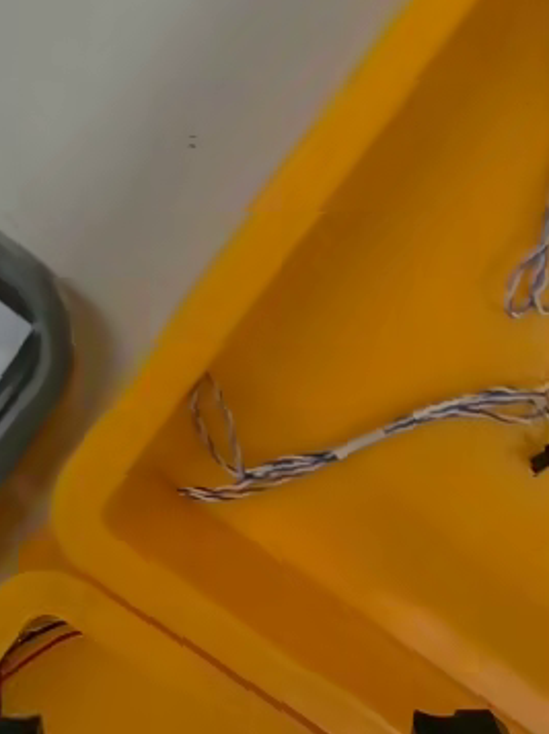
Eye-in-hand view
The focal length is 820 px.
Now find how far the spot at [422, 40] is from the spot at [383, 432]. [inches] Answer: 5.7 inches.
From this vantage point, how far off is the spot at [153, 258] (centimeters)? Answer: 30.1 centimeters.
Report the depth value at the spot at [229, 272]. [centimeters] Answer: 23.8 centimeters.
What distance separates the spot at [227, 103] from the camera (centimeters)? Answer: 29.3 centimeters.
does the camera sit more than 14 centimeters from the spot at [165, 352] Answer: Yes.
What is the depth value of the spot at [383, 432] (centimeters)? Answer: 31.3 centimeters.
